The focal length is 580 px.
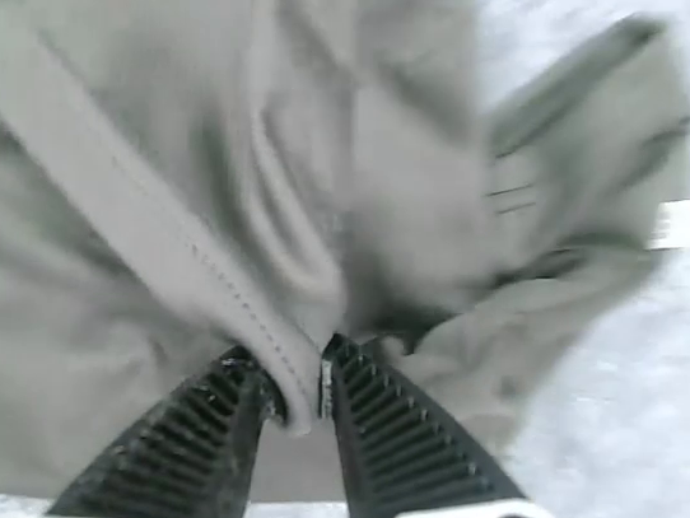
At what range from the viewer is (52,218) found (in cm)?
14.2

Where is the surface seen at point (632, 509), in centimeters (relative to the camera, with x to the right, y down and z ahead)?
(11.6, 10.1, 23.7)

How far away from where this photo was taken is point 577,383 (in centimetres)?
21.5

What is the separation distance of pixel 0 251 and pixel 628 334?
0.665 feet

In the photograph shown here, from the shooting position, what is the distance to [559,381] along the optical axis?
0.213 m

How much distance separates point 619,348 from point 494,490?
0.490 ft

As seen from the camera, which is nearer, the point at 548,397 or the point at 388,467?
the point at 388,467

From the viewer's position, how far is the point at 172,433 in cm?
9.7

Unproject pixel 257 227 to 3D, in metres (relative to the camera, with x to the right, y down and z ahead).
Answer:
(-0.021, -0.008, 0.140)

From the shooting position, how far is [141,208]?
0.134m

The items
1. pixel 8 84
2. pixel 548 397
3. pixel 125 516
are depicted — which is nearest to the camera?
pixel 125 516

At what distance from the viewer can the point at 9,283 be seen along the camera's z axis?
14.3 centimetres

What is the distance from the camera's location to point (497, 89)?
0.169 m

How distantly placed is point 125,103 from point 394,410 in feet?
0.310

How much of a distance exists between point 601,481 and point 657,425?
31 mm

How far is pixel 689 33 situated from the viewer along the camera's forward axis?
0.182 m

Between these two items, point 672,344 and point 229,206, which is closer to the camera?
point 229,206

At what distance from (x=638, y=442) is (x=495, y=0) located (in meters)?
0.172

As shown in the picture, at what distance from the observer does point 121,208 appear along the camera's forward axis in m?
0.134

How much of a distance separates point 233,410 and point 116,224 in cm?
5.7

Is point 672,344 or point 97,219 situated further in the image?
point 672,344

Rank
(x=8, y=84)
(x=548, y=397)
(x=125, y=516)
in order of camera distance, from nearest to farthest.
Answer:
(x=125, y=516), (x=8, y=84), (x=548, y=397)

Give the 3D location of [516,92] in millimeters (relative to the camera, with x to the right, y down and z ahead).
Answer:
(49, -48, 169)
